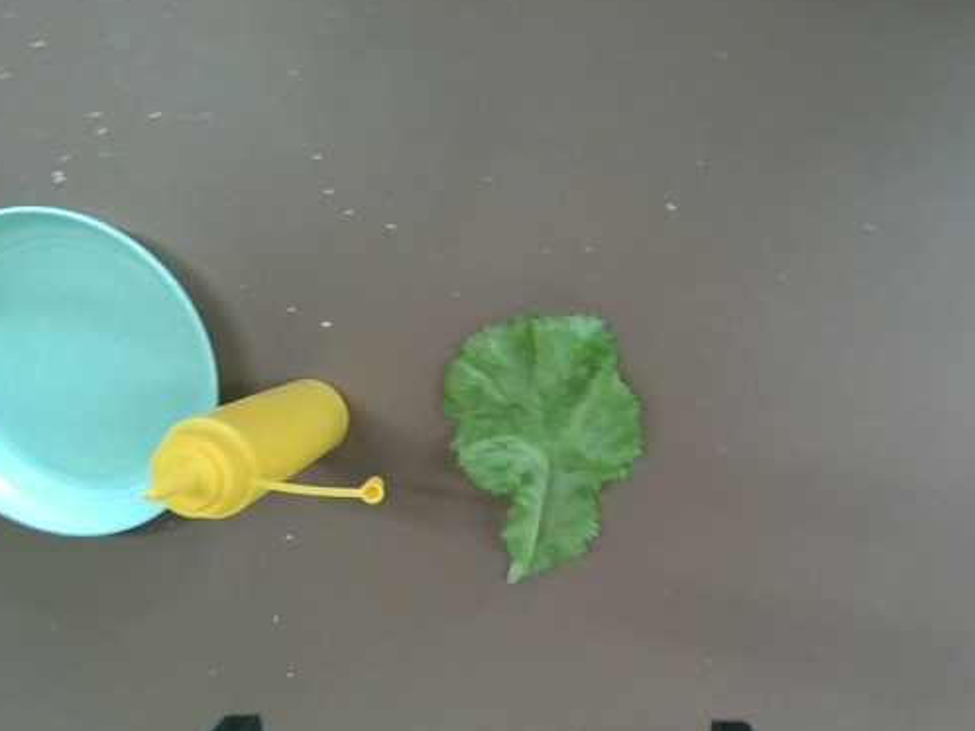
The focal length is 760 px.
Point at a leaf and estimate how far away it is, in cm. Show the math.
Location: (541, 407)
Edges: (505, 322), (589, 538)
Size in the image = √((589 − 505)² + (538 − 322)²) = 232 px
Actual size ≈ 14.3 cm
Depth = focal length × actual size ÷ size in the image = 760 × 14.3 ÷ 232 = 46.8 cm
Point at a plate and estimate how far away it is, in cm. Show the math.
Location: (59, 348)
Edges: (63, 211), (63, 533)
Size in the image = 533 − 211 = 322 px
Actual size ≈ 19.7 cm
Depth = focal length × actual size ÷ size in the image = 760 × 19.7 ÷ 322 = 46.5 cm
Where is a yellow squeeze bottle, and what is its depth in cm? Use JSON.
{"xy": [221, 458], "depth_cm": 33.0}
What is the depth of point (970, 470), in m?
0.460
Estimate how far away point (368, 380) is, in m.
0.468
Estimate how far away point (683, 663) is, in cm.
50.3
